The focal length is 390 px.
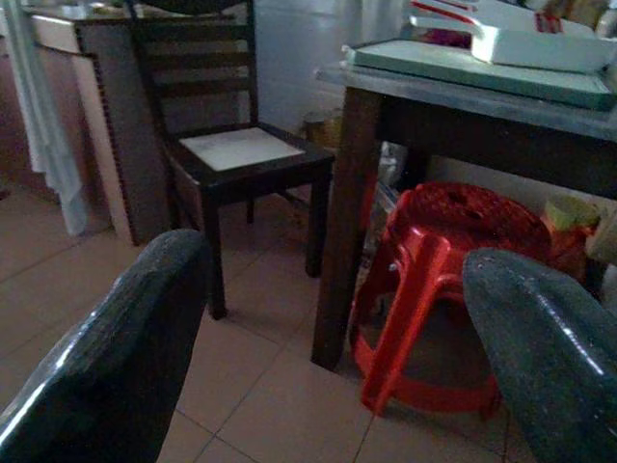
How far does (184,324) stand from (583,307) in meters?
0.076

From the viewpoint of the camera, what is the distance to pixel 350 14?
1.133 meters

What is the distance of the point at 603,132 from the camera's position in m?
0.456

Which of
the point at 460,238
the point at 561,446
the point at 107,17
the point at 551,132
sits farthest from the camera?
the point at 107,17

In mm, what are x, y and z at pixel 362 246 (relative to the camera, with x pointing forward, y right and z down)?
(791, 101, 28)

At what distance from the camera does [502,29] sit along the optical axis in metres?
0.580

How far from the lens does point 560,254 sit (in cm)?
99.8

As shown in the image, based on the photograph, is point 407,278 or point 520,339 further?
point 407,278

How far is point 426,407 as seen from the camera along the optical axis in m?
0.837

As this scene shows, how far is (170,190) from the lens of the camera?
1.287 meters

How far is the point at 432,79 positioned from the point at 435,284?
33.9cm

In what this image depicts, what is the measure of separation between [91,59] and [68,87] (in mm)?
170

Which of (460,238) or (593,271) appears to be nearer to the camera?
(460,238)

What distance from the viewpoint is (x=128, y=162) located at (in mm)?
1189

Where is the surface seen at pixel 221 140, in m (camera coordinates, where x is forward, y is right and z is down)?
(1.099, -0.253, -0.258)

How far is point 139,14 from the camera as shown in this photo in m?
1.042

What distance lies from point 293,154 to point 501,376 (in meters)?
0.999

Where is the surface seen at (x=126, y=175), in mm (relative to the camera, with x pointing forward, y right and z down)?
(1204, -568, -177)

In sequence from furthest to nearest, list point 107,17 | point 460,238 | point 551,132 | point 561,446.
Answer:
point 107,17
point 460,238
point 551,132
point 561,446

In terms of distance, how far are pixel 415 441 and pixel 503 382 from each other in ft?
2.952

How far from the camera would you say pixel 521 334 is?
0.252ft

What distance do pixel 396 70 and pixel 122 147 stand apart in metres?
0.887

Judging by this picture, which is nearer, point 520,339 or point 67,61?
point 520,339
